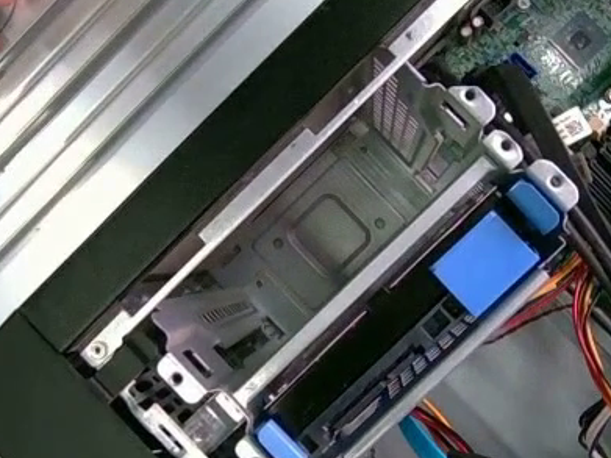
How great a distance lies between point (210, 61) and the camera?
36.1 centimetres

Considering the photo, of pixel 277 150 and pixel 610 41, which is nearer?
pixel 277 150

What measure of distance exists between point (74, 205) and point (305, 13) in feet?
0.57

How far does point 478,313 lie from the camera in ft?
0.60

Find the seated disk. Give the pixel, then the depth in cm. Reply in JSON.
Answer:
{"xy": [408, 361], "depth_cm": 19.0}

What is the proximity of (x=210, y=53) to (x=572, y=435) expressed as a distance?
11.64 inches

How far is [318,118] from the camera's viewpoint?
180 millimetres

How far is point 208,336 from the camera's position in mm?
227

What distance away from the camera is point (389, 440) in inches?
13.29

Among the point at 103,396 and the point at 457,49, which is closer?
the point at 103,396

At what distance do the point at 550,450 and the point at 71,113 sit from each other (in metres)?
0.33

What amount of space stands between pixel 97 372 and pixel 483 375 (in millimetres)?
225

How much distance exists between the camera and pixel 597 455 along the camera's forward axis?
28.7 cm

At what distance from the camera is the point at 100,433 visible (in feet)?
0.58

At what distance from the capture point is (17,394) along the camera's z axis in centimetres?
18.0

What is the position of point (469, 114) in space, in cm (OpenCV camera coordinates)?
(4.9, -3.4, 18.7)

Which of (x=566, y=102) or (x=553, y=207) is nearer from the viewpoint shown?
(x=553, y=207)

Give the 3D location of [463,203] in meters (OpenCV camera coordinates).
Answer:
(0.049, -0.008, 0.191)
